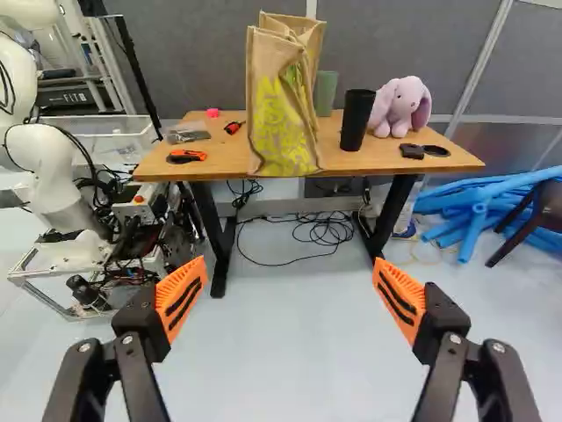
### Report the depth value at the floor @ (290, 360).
The floor @ (290, 360) sits about 82.9 cm away.

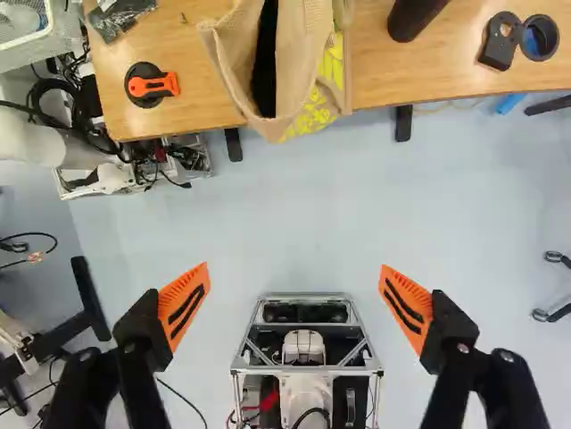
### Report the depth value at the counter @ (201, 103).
The counter @ (201, 103) sits about 44.6 cm away.

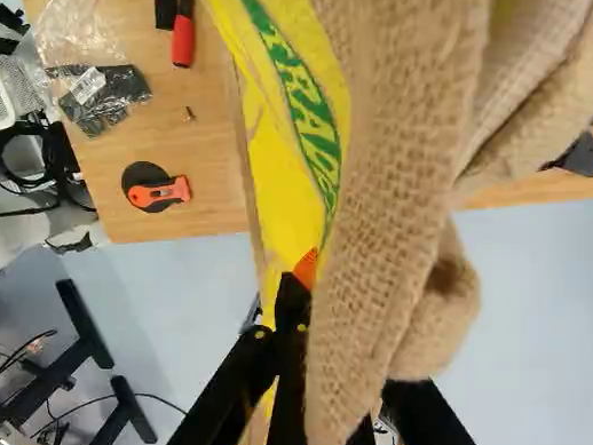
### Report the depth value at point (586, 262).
Point (586, 262) sits about 112.4 cm away.

